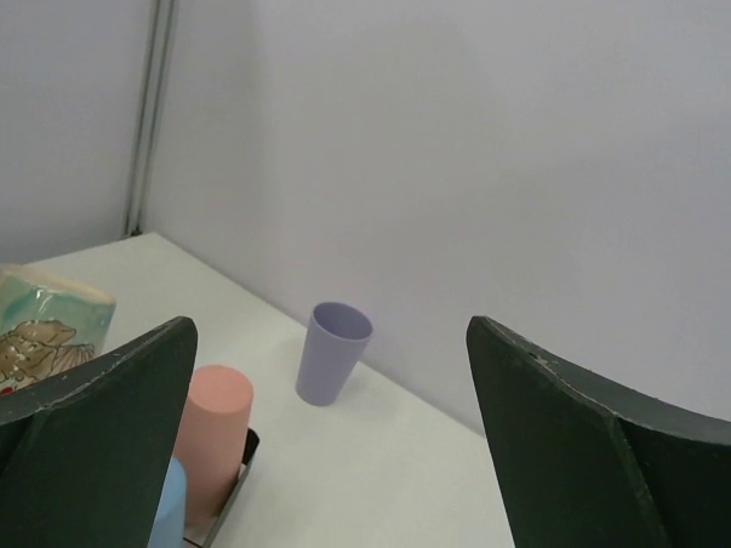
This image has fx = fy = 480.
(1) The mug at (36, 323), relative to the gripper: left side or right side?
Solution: Left.
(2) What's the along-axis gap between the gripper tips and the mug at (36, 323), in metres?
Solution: 0.069 m.
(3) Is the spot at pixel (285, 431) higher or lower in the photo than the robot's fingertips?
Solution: Lower.
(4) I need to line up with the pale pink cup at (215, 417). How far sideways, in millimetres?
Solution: 104 mm to the left.
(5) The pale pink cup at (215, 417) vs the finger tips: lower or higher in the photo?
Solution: Lower.
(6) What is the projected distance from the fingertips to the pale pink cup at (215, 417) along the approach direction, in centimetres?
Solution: 7.5 cm.
